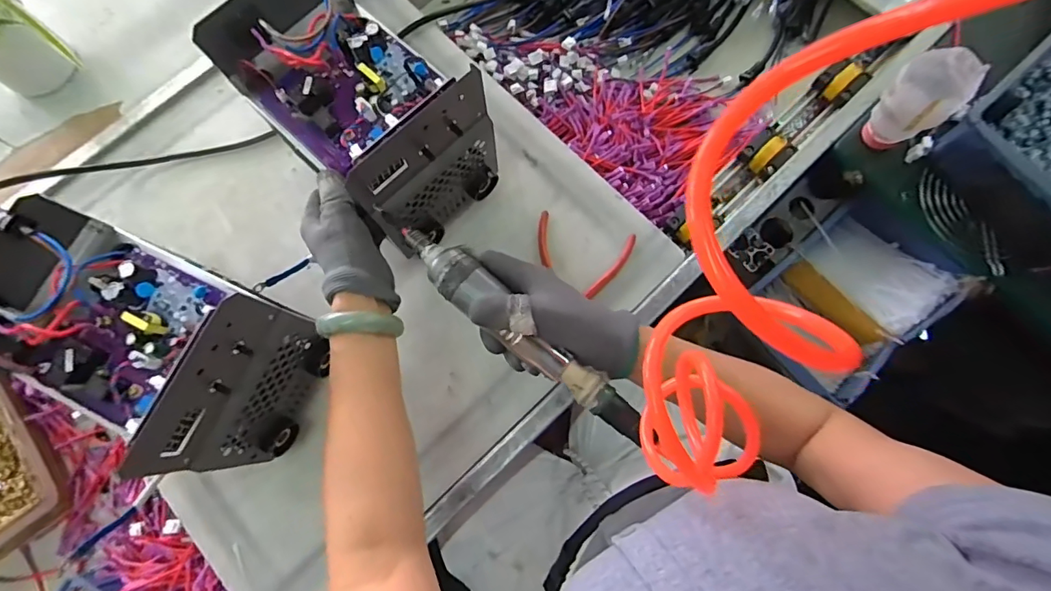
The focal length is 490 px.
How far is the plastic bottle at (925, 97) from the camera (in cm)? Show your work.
Opposite edges: (861, 138), (980, 59)
Actual size ≈ 15.2 cm
Size in the image = √((980 − 861)² + (138 − 59)²) = 143 px
Distance = focal length × actual size / size in the image = 490 × 15.2 / 143 = 52.1 cm
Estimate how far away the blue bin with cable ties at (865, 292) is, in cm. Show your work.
Opposite edges: (757, 289), (983, 278)
Actual size ≈ 27.4 cm
Size in the image = √((983 − 757)² + (289 − 278)²) = 226 px
Distance = focal length × actual size / size in the image = 490 × 27.4 / 226 = 59.4 cm
